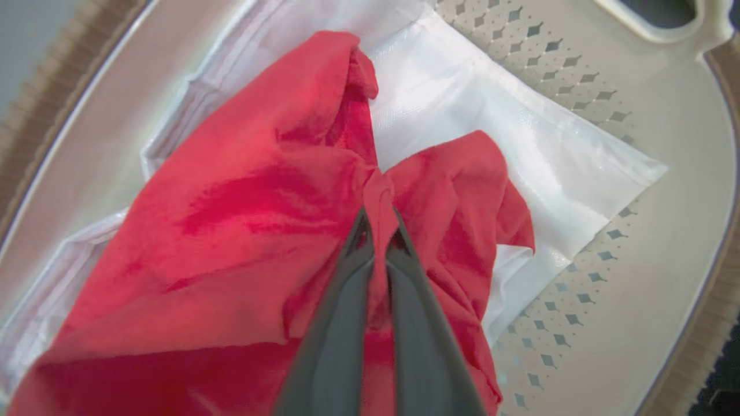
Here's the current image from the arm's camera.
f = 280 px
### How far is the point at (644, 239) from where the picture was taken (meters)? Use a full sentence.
Judging by eye, the point at (644, 239) is 0.131 meters from the camera.

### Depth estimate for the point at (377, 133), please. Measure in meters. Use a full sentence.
In camera coordinates, the point at (377, 133) has a depth of 0.176 meters.

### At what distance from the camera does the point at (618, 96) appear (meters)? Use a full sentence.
In this image, the depth of the point at (618, 96) is roughly 0.133 meters.

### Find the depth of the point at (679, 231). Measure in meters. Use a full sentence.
From the viewpoint of this photo, the point at (679, 231) is 0.119 meters away.

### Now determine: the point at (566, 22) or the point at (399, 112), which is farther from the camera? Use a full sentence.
Comparing the point at (566, 22) with the point at (399, 112), the object at greater depth is the point at (399, 112).

